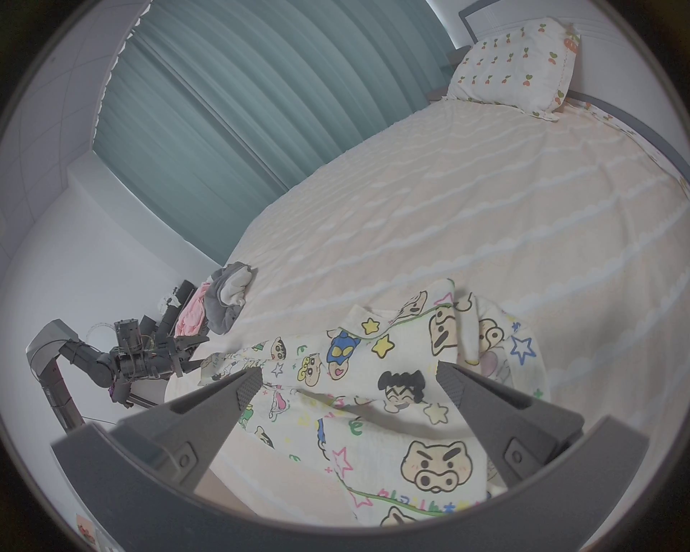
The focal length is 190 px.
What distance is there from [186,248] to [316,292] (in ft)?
8.670

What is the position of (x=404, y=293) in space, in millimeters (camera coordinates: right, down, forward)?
(77, 21, 231)

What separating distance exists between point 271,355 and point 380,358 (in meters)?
0.216

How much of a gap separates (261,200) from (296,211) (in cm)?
111.4

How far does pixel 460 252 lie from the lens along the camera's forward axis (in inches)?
8.41

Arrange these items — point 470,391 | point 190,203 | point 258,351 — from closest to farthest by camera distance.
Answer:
point 470,391 → point 258,351 → point 190,203

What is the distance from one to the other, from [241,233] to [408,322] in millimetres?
2238

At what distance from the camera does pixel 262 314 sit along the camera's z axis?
0.419 metres

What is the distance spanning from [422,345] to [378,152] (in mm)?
733

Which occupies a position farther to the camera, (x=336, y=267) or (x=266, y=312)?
(x=266, y=312)

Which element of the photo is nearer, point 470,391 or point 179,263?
point 470,391

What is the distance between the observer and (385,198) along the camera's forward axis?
15.37 inches

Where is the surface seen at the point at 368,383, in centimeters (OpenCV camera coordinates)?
(2.3, 10.2, 16.2)

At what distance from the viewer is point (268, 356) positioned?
0.300 metres

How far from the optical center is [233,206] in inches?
65.74

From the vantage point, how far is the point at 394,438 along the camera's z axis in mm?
113

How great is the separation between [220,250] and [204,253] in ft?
0.956

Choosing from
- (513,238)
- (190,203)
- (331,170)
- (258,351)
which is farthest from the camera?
(190,203)

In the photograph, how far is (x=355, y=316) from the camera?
0.232 metres

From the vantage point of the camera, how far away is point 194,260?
2059 mm

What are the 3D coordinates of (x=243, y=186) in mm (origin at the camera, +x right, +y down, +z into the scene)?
(-945, -839, 1499)

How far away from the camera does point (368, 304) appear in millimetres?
257

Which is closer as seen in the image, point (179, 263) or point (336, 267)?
point (336, 267)
